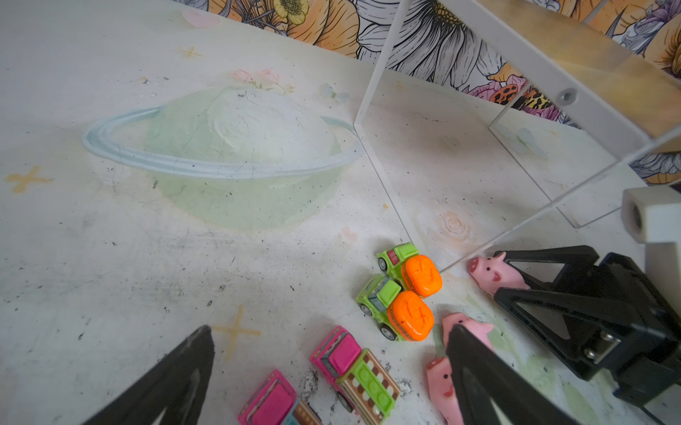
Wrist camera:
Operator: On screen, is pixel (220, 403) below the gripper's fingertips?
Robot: yes
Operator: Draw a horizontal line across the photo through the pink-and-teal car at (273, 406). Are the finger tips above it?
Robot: yes
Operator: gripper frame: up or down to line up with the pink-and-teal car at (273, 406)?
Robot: down
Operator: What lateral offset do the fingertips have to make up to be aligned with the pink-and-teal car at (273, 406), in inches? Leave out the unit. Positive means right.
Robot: -1.2
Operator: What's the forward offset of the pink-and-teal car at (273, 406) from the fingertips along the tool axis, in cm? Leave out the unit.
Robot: 0.6
